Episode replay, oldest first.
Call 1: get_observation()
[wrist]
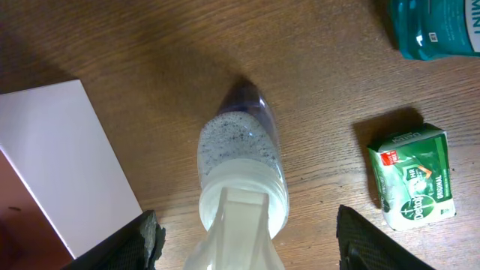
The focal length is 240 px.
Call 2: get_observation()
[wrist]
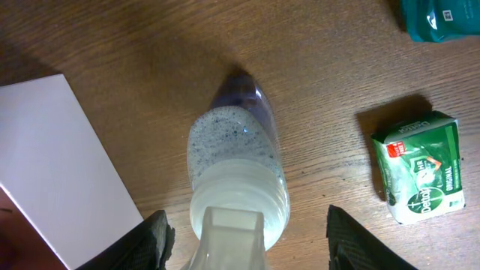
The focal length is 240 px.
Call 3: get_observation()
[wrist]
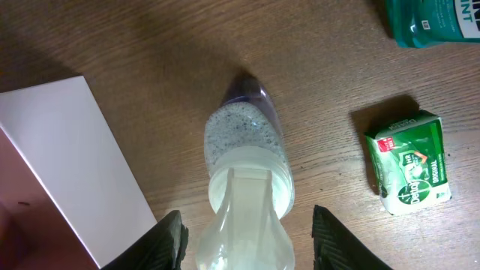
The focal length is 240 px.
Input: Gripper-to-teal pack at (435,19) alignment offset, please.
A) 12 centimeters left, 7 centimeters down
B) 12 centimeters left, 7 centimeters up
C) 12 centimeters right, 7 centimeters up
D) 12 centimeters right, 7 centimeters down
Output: C) 12 centimeters right, 7 centimeters up
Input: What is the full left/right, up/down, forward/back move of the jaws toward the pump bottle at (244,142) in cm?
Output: 0 centimeters right, 1 centimeter up, 4 centimeters forward
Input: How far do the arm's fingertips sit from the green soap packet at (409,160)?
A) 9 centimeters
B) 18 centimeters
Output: B) 18 centimeters
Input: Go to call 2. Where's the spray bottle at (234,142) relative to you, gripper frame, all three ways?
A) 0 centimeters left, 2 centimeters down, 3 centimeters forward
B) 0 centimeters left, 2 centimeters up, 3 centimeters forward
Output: B) 0 centimeters left, 2 centimeters up, 3 centimeters forward
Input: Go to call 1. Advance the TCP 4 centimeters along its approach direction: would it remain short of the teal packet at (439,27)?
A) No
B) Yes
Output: B) Yes
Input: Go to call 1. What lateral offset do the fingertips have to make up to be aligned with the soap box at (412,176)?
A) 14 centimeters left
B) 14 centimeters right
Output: B) 14 centimeters right
